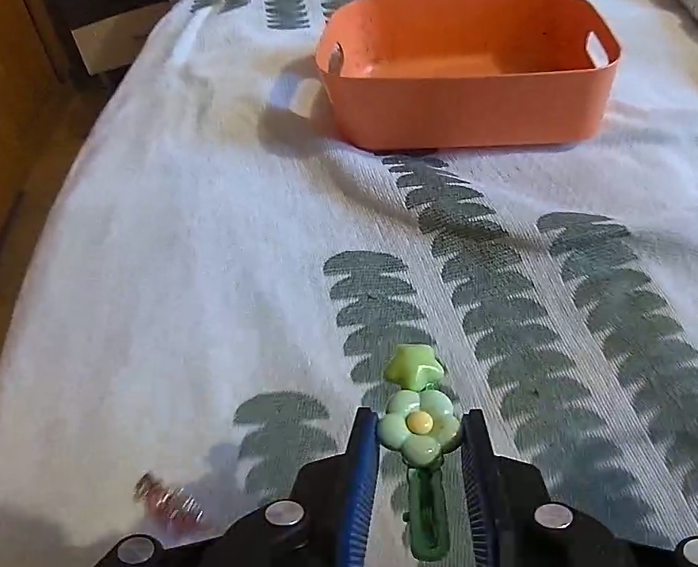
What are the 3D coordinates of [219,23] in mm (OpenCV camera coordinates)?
(-154, -293, 487)

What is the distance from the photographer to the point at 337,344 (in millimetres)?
244

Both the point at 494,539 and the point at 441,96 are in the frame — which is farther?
the point at 441,96

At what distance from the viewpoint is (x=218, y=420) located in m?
0.222

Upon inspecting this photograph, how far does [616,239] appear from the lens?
239 millimetres

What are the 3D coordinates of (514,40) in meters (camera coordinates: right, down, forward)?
(0.133, -0.206, 0.358)

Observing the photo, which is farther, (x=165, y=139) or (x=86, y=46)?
(x=86, y=46)

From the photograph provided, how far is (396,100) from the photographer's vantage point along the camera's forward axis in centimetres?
28.1

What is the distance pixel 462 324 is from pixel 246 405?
116 mm

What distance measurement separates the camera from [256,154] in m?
0.329

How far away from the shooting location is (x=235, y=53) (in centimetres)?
42.2

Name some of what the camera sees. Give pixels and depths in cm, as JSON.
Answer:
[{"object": "orange basket", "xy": [466, 102], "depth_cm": 27.3}, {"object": "green flower hair clip", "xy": [420, 435], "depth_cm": 11.1}, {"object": "bed", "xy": [188, 276], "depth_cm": 27.2}]

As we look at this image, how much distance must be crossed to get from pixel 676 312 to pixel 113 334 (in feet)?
1.014

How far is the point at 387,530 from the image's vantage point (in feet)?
0.617

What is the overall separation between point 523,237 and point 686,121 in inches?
7.85

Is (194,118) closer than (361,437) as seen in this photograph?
No

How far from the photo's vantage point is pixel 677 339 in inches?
8.16

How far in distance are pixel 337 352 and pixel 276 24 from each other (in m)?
0.378
